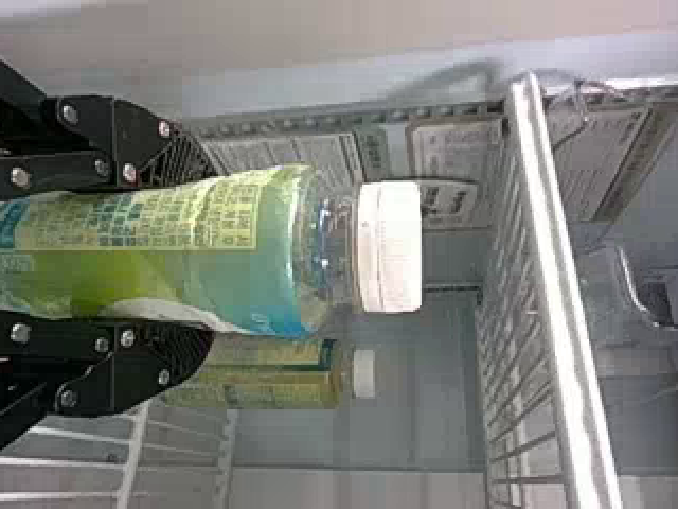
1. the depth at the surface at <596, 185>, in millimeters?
333 mm.
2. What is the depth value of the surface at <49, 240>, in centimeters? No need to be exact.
14 cm.
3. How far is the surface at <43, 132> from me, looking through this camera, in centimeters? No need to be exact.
12 cm.
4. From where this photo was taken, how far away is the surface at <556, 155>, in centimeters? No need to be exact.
31 cm.
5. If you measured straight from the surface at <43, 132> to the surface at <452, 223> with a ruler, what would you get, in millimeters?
320 mm.
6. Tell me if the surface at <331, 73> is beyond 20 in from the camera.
No.
